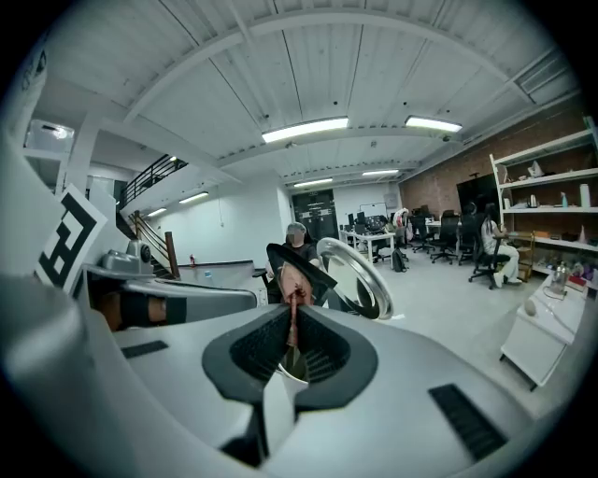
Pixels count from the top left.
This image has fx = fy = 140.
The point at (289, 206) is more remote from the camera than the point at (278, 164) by 1.37 meters.
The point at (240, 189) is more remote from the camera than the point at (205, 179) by 0.57 meters.
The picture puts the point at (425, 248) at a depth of 3.29 meters.
